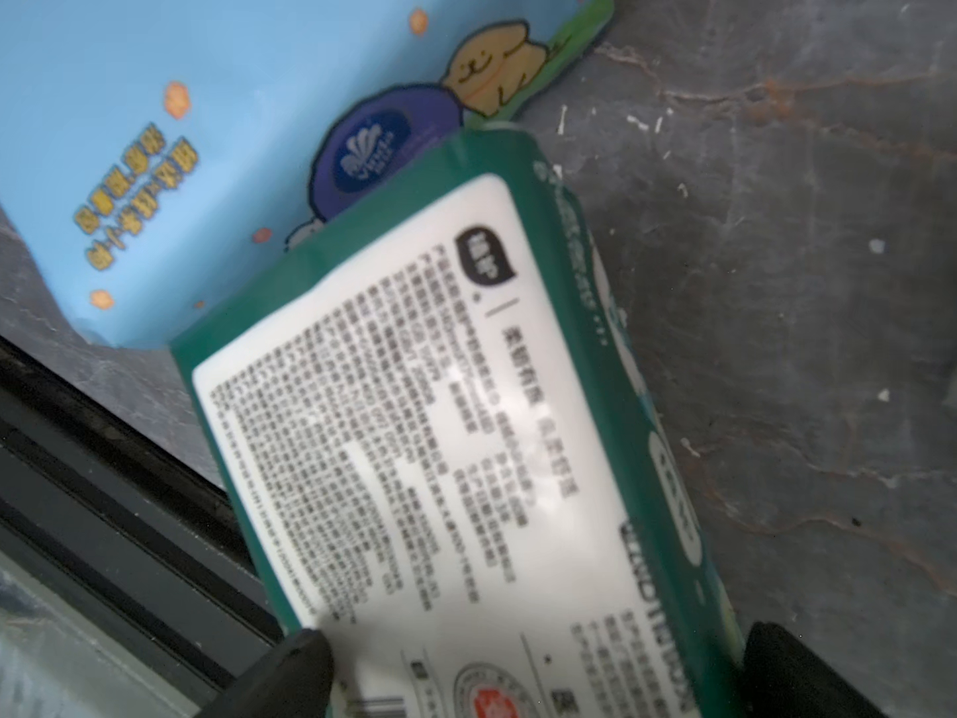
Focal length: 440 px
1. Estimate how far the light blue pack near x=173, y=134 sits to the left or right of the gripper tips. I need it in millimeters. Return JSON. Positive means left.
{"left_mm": 71}
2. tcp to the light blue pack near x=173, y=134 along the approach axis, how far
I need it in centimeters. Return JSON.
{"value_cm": 3.4}
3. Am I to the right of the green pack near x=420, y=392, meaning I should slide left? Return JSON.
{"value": true}
